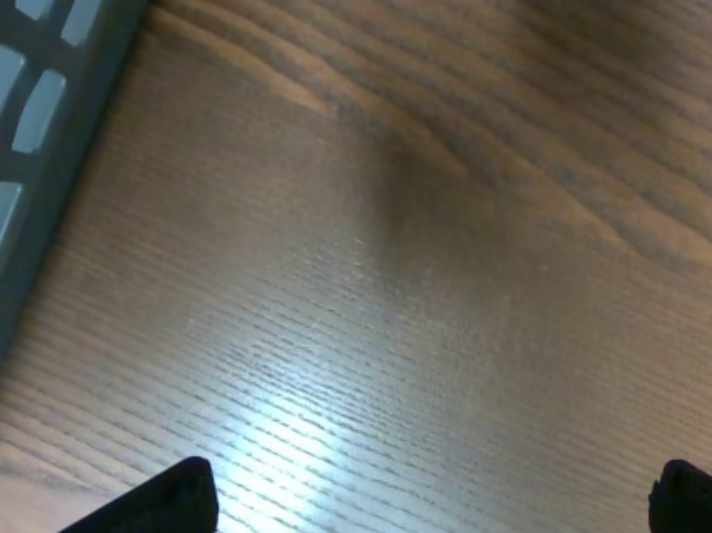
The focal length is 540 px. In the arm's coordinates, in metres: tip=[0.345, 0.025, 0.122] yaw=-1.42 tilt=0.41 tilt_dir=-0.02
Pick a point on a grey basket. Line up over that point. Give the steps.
Grey basket: pixel (5, 62)
Where the gripper would land: (405, 361)
Offset right in the image ≈ -0.107 m
Offset up in the image ≈ 0.092 m
Image right, in the arm's axes = (cos(yaw), sin(yaw)) = (cos(-1.42), sin(-1.42)) = (0.150, -0.989)
Image up, in the arm's axes = (-sin(yaw), cos(yaw)) = (0.989, 0.150)
Move = offset right × image right + offset up × image up = -0.107 × (0.150, -0.989) + 0.092 × (0.989, 0.150) = (0.075, 0.120) m
New position = tip + move = (0.345, 0.025) + (0.075, 0.120) = (0.420, 0.145) m
Distance to move = √(0.075² + 0.120²) = 0.142 m
Already lined up (within 0.02 m)? 0.142 ≥ 0.02, so no
